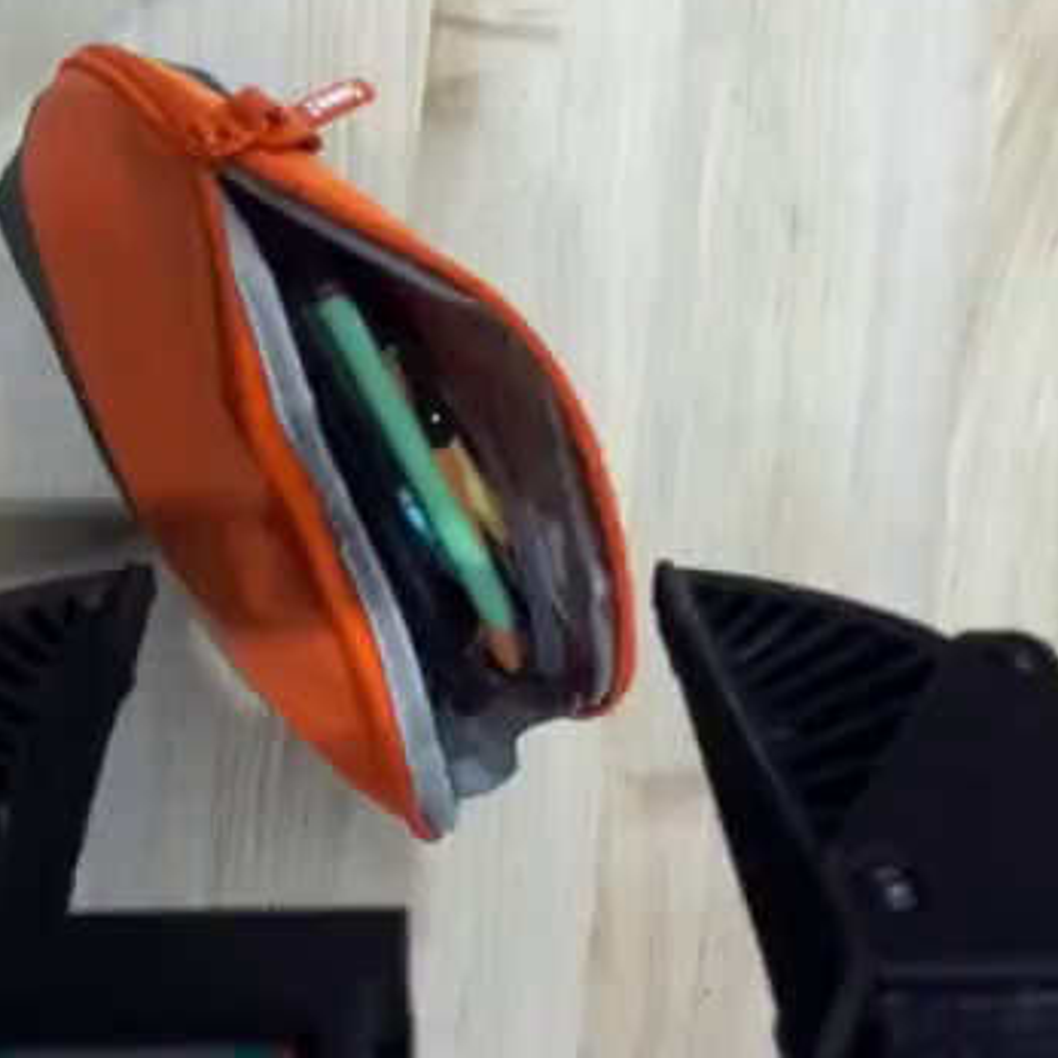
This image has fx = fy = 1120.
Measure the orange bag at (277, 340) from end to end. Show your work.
Real size ≈ 22.5 cm
Endpoints: (80, 50), (535, 721)
Apparent size = √((535 − 80)² + (721 − 50)²) = 811 px
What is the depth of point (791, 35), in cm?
40.4
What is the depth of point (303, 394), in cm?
26.6
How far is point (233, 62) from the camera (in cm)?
34.3
